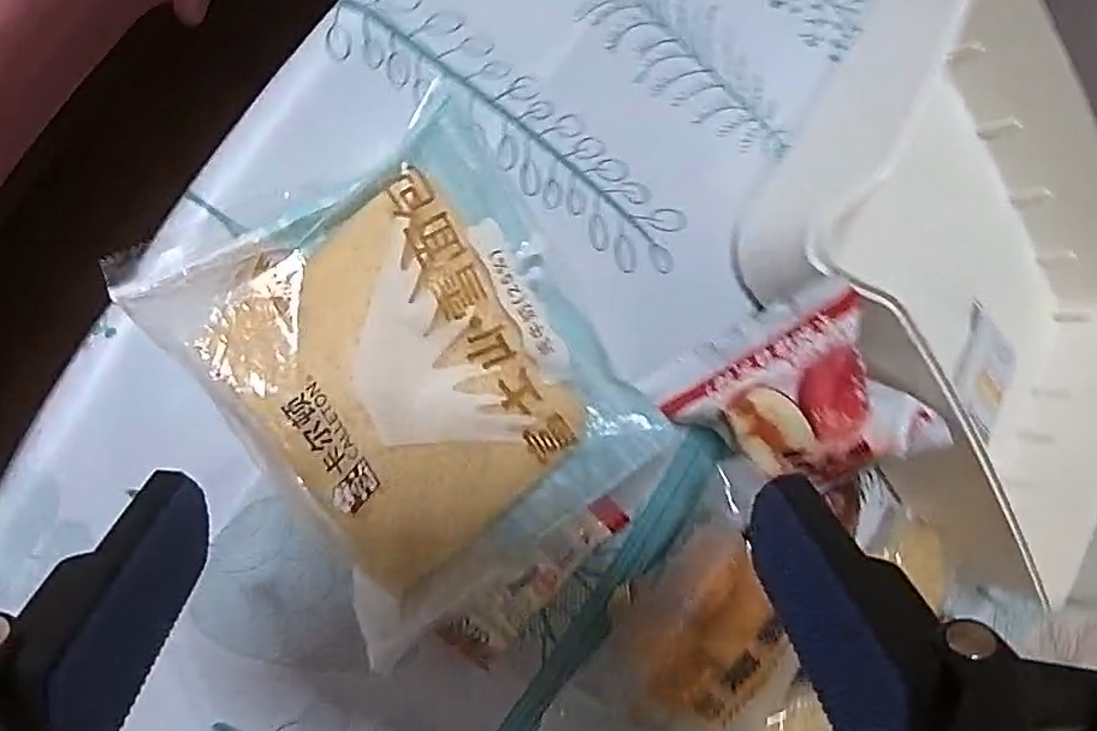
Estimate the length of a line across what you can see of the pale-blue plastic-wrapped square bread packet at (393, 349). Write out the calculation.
True size ≈ 14.5 cm
Edges: (296, 211), (537, 553)
Size in pixels = √((537 − 296)² + (553 − 211)²) = 418 px
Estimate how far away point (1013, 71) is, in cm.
34.5
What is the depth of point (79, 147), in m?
0.740
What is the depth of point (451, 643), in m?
0.257
